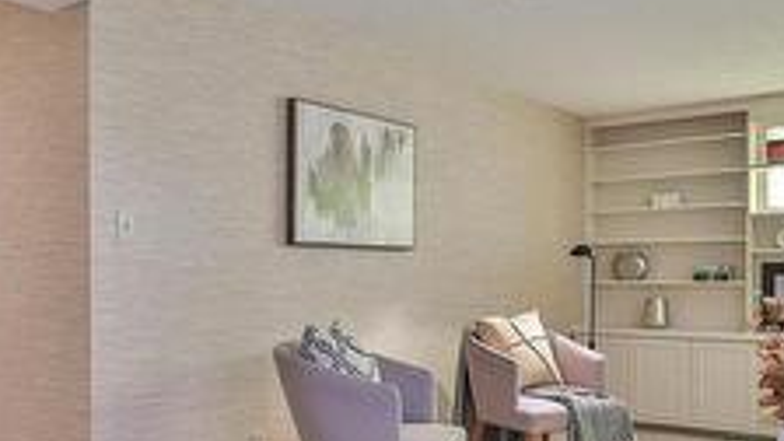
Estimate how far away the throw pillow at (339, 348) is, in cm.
351.8
